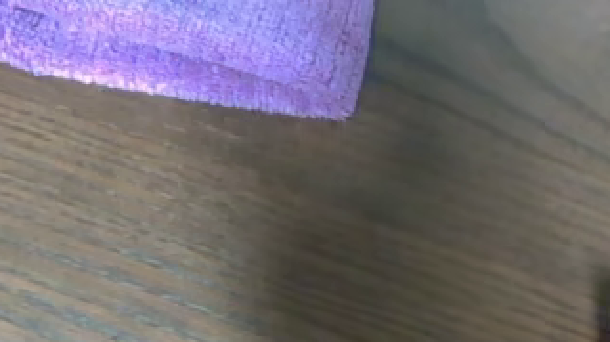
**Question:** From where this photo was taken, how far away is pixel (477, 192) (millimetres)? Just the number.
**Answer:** 249

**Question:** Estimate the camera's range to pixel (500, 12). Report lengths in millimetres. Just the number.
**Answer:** 278

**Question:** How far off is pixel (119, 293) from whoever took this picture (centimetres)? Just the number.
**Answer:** 21.7

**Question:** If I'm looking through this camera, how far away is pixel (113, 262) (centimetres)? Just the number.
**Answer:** 22.0

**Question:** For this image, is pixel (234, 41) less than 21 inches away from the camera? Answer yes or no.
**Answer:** Yes

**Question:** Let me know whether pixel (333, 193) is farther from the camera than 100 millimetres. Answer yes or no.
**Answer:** Yes

